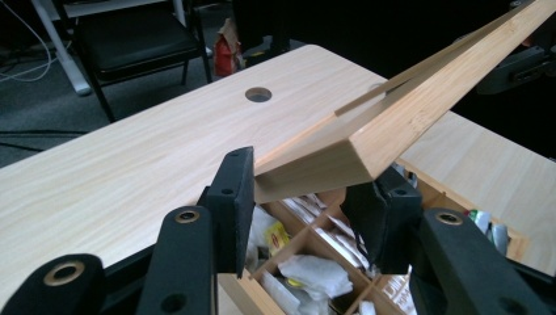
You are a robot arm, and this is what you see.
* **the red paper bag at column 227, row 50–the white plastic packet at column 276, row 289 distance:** 61 inches
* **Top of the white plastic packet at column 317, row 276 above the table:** 3 inches
